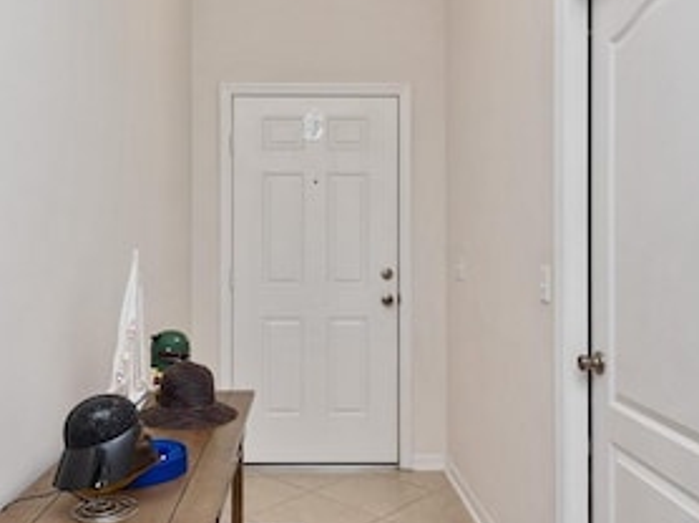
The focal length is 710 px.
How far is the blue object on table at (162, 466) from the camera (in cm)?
144.3
